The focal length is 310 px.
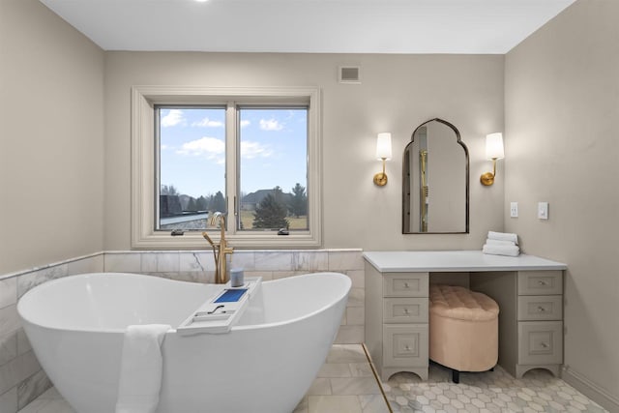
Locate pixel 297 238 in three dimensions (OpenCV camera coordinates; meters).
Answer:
(-0.10, 0.26, 2.50)

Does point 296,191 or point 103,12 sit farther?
point 296,191

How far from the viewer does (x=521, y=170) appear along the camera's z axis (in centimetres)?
235

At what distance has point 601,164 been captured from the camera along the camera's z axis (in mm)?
1749

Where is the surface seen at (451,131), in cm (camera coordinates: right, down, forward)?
(115, -61, 252)

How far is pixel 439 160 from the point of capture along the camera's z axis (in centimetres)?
252

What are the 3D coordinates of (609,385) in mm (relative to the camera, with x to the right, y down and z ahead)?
(1649, 983, 1706)

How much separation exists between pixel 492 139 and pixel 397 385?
6.30 feet

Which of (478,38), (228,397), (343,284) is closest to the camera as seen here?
(228,397)

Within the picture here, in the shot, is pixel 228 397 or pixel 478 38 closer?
pixel 228 397

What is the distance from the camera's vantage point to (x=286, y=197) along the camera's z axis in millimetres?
2723

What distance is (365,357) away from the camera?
230cm

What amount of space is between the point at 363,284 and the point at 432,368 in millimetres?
734

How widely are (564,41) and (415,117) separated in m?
0.99

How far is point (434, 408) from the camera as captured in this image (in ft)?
5.71

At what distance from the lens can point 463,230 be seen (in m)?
2.54

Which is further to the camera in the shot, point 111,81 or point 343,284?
point 111,81

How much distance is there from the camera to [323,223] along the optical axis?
2.50 m

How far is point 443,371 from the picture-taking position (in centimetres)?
210

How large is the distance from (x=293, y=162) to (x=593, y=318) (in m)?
2.26

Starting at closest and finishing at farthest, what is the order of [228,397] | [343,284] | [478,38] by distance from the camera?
[228,397], [343,284], [478,38]

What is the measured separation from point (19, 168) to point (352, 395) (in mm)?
2320

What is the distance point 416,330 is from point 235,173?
180 centimetres
